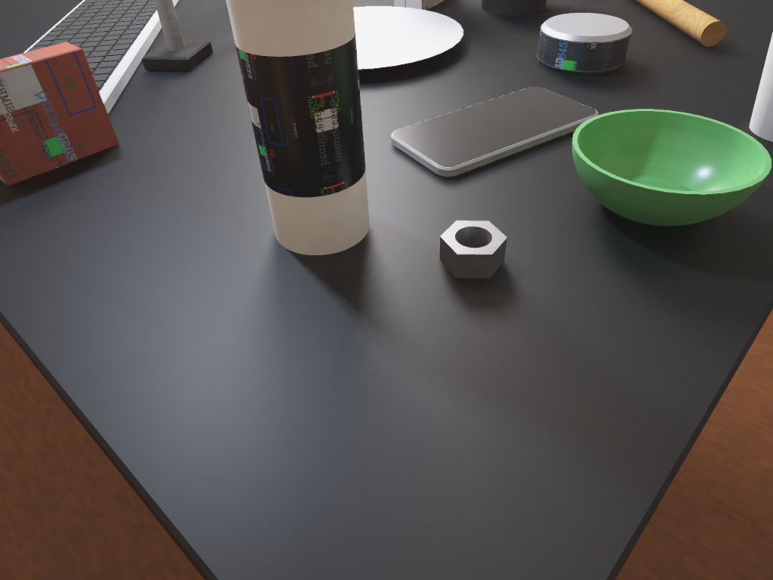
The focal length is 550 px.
ok so the nut @ (472, 257) and the bowl @ (667, 165), which one is further away from the camera in this shot
Answer:
bowl
Tell me how far it is between point (318, 183) and the phone @ (491, 130). Answer in millimeters. Roughly is fine. Just the number.
Answer:
187
what is distance of the can @ (583, 43) to the camera
Answer in millimeters. Roughly is fine. Just the number.
Answer:
507
How far away from the viewer does the phone @ (491, 130) sit (millimeters)? Roughly is fine. Just the number.
Answer:
428
How far does the camera sit from point (364, 394) (millimeters)? Roughly is fine. Just the number.
Answer:
249
Which of point (582, 560) and point (364, 227) is the camera farther from?
Answer:
point (364, 227)
In terms of distance to the camera, which is greater: point (689, 488) or point (715, 214)?
Answer:
point (689, 488)
